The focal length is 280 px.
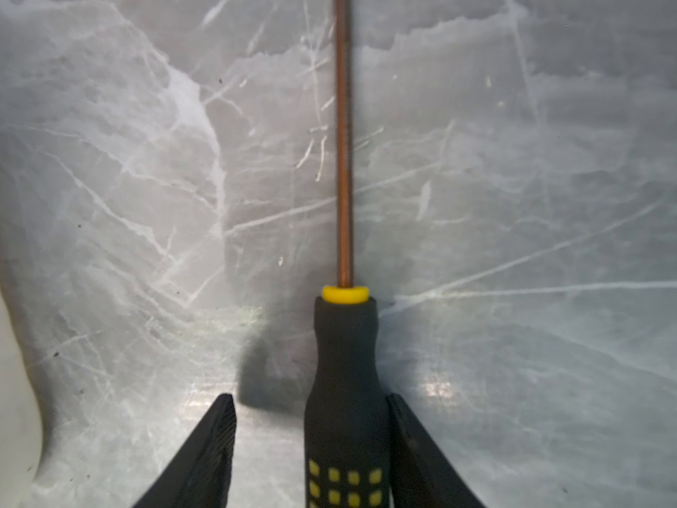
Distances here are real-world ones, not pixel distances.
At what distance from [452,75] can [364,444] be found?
0.333ft

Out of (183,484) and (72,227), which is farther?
(72,227)

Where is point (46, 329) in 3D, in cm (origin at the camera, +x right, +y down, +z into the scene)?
(-11.2, 2.7, 10.0)

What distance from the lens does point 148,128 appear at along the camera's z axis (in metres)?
0.090

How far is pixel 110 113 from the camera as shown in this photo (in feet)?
0.294

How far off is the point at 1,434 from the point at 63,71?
0.380ft

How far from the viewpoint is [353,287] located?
0.311ft

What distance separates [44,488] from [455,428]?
6.49 inches

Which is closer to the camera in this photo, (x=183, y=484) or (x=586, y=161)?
(x=183, y=484)

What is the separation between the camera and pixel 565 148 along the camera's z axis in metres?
0.089

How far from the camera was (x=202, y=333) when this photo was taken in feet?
0.326

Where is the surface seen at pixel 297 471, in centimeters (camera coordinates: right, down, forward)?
(-1.6, 7.5, 10.6)

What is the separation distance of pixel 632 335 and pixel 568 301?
2.1cm

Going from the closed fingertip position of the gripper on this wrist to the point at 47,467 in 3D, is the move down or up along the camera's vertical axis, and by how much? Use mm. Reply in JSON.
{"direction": "down", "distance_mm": 33}

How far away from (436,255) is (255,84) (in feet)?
0.253

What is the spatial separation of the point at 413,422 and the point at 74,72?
0.489ft

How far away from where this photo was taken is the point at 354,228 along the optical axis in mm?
93

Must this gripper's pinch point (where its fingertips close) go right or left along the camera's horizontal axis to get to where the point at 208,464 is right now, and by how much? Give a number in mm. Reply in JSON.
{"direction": "left", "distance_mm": 24}

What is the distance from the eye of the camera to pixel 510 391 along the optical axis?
9.9 cm

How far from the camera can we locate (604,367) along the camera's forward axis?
0.097 metres

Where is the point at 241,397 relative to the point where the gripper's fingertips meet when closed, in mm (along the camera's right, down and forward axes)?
(-26, 1, 7)

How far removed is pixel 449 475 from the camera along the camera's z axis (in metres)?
0.065

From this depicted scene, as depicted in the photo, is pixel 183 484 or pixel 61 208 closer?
pixel 183 484

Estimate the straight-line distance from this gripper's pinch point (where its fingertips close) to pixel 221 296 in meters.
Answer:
0.047

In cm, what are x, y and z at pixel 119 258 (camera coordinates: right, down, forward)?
(-7.9, 0.1, 9.6)
